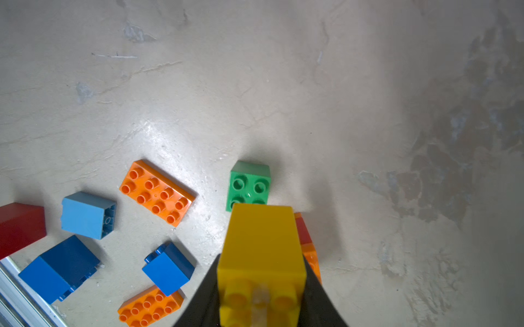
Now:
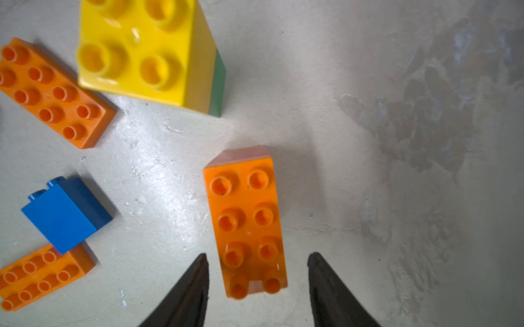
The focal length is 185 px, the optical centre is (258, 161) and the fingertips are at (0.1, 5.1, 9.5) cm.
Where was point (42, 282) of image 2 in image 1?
[155, 314]
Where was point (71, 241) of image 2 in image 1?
[172, 289]
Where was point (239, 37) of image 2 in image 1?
[279, 140]
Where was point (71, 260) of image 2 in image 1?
[171, 298]
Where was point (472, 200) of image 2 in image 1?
[475, 241]
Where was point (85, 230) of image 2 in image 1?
[181, 280]
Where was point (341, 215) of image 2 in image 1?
[364, 258]
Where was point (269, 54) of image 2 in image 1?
[301, 149]
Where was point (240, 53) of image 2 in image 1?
[280, 151]
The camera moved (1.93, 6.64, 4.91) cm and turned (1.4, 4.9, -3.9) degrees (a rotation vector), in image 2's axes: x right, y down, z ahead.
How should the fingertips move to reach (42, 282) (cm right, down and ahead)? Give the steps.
Match in image 1: (155, 314)
Lens distortion: small
With the camera's turn undone = (155, 314) rotated by (-1.4, -4.9, 3.9) degrees = (119, 322)
Disparity in x = 119 - 42 = 77 px
Pixels from centre = 119 - 258 = -139 px
Depth = (focal length · move right - pixels from centre · move ahead) / disparity = (185 · 1.93 - (-139) · 4.91) / 77 = (357.05 - (-682.49)) / 77 = 1039.54 / 77 = 13.5 cm
Right of the camera ≈ -15.8 cm
Down from the camera ≈ 8.3 cm
Offset = (right, down, depth) - fingertips = (-15.8, 8.3, 13.5) - (0.1, 5.1, 9.5) = (-15.9, 3.2, 4.0) cm
Between the fingers? no
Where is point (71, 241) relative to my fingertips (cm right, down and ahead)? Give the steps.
Match in image 1: (172, 289)
Lens distortion: small
With the camera's turn undone = (172, 289) rotated by (-1.4, -4.9, 3.9) degrees = (141, 295)
Disparity in x = 141 - 71 = 70 px
Pixels from centre = 141 - 258 = -117 px
Depth = (focal length · move right - pixels from centre · move ahead) / disparity = (185 · 1.93 - (-117) · 4.91) / 70 = (357.05 - (-574.47)) / 70 = 931.52 / 70 = 13.3 cm
Right of the camera ≈ -13.6 cm
Down from the camera ≈ 5.4 cm
Offset = (right, down, depth) - fingertips = (-13.6, 5.4, 13.3) - (0.1, 5.1, 9.5) = (-13.7, 0.3, 3.8) cm
Between the fingers? no
